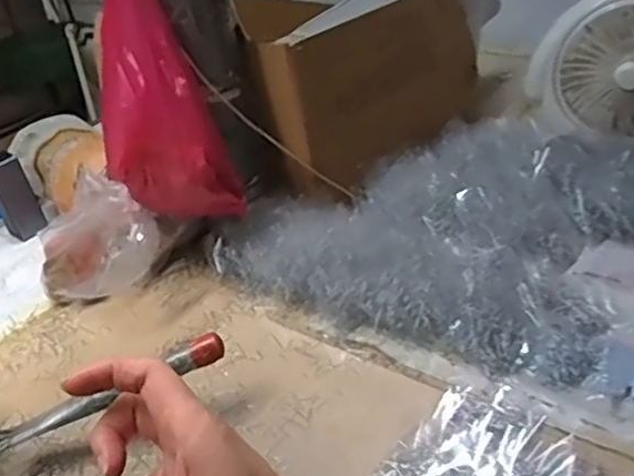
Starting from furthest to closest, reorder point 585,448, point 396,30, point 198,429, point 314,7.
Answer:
point 314,7 → point 396,30 → point 585,448 → point 198,429

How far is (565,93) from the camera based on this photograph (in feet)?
3.09

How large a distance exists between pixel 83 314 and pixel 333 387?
13.40 inches

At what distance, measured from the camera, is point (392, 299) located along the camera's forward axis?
0.71m

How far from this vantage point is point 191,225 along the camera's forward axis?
85.5cm

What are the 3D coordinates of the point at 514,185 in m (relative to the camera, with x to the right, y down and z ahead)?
(0.245, -0.065, 0.847)

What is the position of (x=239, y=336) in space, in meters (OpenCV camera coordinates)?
(-0.086, 0.110, 0.733)

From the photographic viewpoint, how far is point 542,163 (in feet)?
2.76

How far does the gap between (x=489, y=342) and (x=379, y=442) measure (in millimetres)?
152

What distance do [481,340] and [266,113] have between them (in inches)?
14.95

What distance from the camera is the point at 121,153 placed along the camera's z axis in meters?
0.75

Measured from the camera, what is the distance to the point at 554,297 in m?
0.71

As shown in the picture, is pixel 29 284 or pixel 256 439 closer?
pixel 256 439

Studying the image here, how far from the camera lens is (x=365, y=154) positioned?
0.91 metres

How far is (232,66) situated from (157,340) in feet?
1.10

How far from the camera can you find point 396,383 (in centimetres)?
65.4

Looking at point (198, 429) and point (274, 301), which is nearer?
point (198, 429)

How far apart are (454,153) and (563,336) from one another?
1.148 ft

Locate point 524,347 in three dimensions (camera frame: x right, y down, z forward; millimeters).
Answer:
(199, 105, 655)

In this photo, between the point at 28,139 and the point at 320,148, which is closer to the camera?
the point at 320,148

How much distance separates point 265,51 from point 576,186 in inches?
16.17

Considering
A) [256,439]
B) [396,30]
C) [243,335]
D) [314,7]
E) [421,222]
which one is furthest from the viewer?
[314,7]

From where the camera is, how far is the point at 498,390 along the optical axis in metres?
0.63
